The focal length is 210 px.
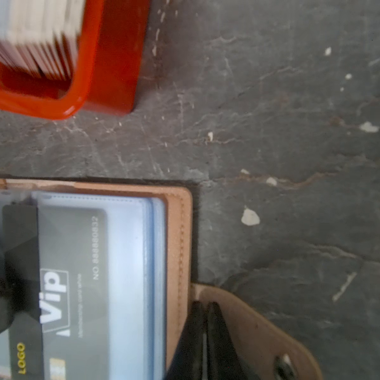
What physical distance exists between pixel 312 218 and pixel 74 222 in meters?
0.103

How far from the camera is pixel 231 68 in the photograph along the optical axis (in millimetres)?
88

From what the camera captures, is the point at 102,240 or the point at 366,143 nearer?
the point at 366,143

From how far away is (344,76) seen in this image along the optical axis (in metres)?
0.077

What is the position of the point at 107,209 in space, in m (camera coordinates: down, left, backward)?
(0.008, 0.036, -0.096)

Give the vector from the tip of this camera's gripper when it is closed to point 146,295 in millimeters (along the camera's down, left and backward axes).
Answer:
(-8, 24, 0)

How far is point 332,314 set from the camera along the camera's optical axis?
3.29 inches

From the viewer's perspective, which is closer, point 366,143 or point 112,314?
point 366,143

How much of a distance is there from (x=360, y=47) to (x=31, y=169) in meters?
0.159

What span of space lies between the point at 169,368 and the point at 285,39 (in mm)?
115

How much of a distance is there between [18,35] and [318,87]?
0.330 ft

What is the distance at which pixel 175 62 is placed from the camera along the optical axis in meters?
0.094

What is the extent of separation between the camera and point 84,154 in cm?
10.9

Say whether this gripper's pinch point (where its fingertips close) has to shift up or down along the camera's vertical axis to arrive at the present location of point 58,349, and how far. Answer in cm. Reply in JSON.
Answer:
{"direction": "down", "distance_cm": 2.1}

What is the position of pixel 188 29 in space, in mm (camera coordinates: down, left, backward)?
(-65, 0, -92)

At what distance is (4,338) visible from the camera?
0.115 m

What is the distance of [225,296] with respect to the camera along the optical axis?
0.094 meters

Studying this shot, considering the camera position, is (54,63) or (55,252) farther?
(55,252)

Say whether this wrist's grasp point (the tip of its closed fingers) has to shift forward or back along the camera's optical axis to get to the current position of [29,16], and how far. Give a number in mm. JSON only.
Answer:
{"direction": "back", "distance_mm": 32}

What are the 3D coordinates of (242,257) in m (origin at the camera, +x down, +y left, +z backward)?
(0.028, -0.023, -0.092)

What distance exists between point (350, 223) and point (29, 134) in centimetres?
15.7

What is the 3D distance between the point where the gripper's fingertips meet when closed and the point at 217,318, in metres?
0.016

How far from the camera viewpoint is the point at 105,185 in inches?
4.15

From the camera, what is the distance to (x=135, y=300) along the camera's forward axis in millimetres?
95
